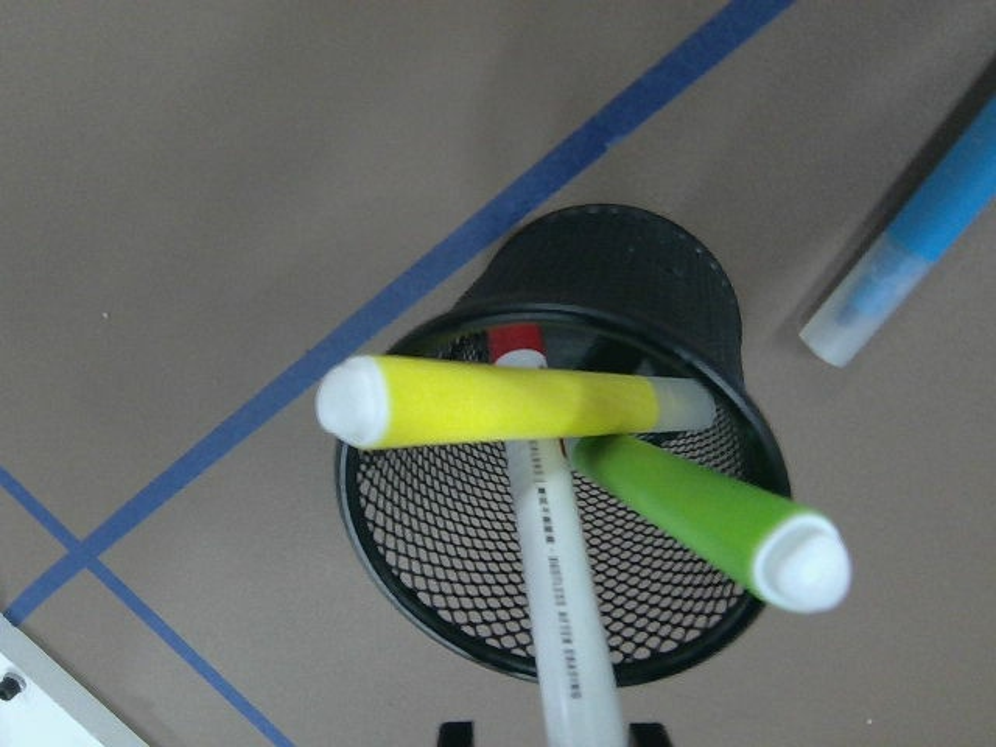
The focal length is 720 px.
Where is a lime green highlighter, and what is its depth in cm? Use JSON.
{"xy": [780, 548], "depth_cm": 10.7}
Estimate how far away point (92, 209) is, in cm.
24.9
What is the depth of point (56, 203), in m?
0.251
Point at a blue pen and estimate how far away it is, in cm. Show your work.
Position in the image: (956, 193)
Edges: (895, 217), (940, 255)
Span in the image = sqrt((940 - 895)**2 + (255 - 217)**2) = 59 px
Real span ~ 1.5 cm
Depth = focal length * real span / span in the image = 720 * 1.5 / 59 = 18.3 cm
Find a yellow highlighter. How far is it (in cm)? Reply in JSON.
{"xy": [378, 400], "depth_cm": 11.7}
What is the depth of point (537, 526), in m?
0.141
